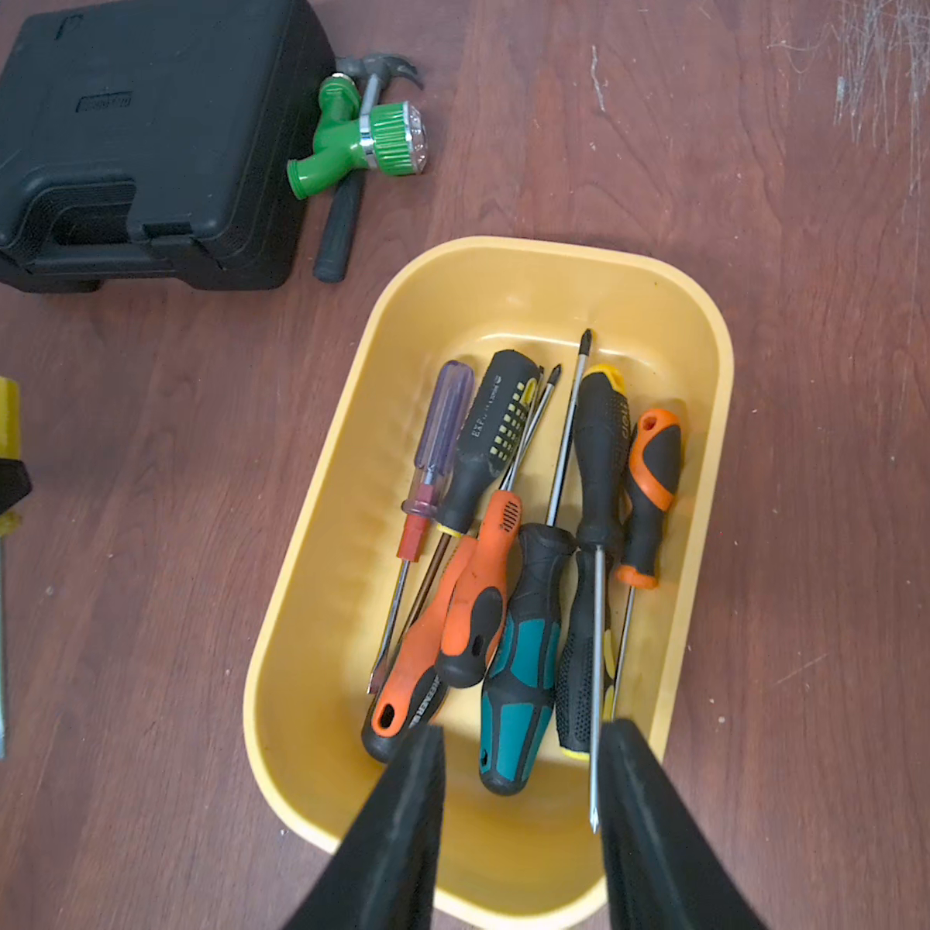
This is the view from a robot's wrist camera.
* **fingertip approach distance the screwdriver handle at (521, 676) (centimetres):** 9.9
* **gripper advance needed to reach the yellow storage box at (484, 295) (centimetres):** 21.9
* **tool tip to the green tap fitting (centimetres):** 33.9
* **fingertip-to-screwdriver handle at (521, 676) lateral offset (centimetres):** 0.3 left
* **forward distance from the gripper tips along the approach axis to the black grip at (604, 431) (centimetres):** 16.2
* **lateral correction for the yellow storage box (centimetres):** 2.4 left
* **the black grip at (604, 431) left-right relation to gripper:** right
